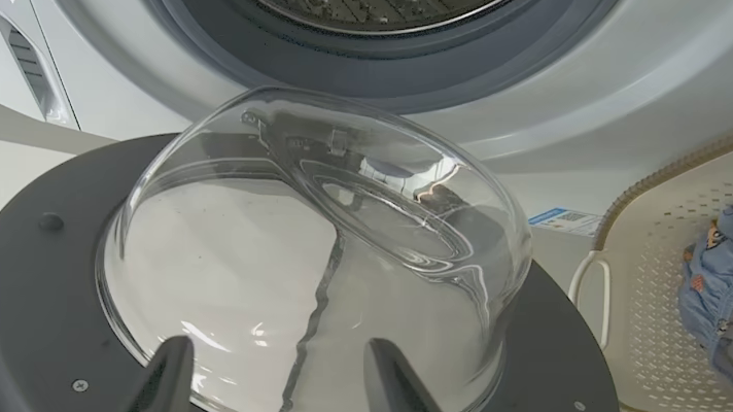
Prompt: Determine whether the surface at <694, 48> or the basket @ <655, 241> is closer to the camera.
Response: the surface at <694, 48>

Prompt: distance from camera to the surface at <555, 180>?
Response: approx. 59.4 centimeters

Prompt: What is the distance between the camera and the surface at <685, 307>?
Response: approx. 53.2 centimeters

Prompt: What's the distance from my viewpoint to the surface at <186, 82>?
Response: approx. 46.4 centimeters

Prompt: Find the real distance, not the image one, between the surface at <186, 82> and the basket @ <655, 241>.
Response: approx. 48.2 centimeters

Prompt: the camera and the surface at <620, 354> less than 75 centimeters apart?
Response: yes

